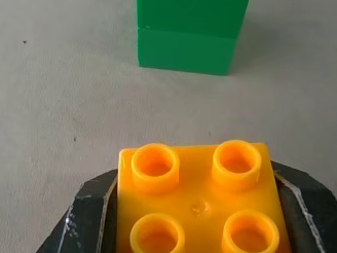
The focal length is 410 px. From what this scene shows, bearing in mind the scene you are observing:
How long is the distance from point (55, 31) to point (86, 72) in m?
0.02

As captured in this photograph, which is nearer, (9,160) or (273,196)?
(273,196)

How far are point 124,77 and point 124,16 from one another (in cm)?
2.7

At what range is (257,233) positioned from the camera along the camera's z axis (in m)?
0.07

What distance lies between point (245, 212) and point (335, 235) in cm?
1.6

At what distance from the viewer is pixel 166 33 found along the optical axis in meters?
0.13

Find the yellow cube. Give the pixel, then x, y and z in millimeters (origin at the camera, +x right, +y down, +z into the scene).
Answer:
(199, 237), at (6, 21, 76)

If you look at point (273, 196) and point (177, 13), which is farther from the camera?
point (177, 13)

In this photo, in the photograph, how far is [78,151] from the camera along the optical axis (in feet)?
0.38

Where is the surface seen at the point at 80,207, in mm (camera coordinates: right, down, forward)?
(-17, 16, 78)

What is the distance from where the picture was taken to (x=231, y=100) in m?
0.13

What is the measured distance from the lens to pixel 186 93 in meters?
0.13

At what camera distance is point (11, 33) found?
0.462ft

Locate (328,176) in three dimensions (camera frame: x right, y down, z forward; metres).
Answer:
(0.043, 0.013, 0.109)

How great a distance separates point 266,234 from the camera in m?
0.07

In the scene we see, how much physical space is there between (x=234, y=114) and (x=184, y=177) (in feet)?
0.14

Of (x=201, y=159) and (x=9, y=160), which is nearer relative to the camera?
(x=201, y=159)

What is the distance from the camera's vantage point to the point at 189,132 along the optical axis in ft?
0.39
